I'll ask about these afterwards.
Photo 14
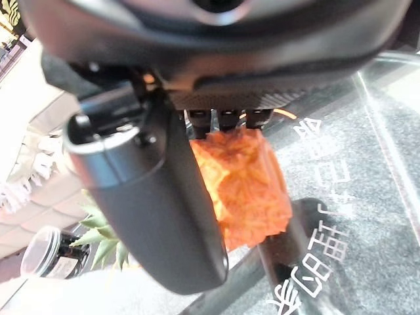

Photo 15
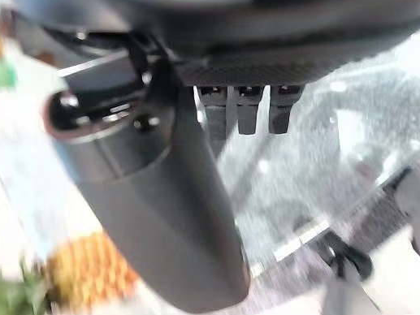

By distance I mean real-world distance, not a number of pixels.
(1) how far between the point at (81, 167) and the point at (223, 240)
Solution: 0.053 metres.
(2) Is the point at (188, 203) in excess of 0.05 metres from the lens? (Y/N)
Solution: Y.
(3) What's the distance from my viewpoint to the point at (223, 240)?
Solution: 0.089 metres.
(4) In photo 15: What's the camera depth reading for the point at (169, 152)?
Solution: 0.065 metres.
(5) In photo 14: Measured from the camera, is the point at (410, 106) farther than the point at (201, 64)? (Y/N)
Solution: Y.
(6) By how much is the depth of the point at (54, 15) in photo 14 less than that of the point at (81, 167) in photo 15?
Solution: 0.023 metres.
